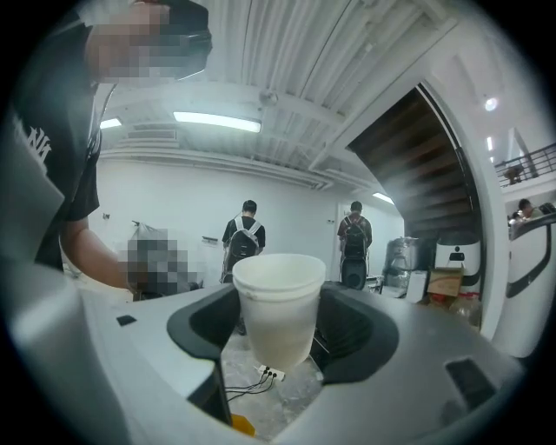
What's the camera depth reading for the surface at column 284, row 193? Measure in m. 2.72 m
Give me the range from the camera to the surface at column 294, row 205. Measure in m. 2.74 m
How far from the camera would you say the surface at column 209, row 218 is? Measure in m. 2.33 m
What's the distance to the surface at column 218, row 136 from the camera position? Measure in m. 1.96 m
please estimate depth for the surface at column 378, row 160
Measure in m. 1.53 m
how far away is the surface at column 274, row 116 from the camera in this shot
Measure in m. 1.52 m
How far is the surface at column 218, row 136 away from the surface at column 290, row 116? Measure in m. 1.30 m
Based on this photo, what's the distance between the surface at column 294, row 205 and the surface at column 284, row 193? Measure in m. 0.34 m
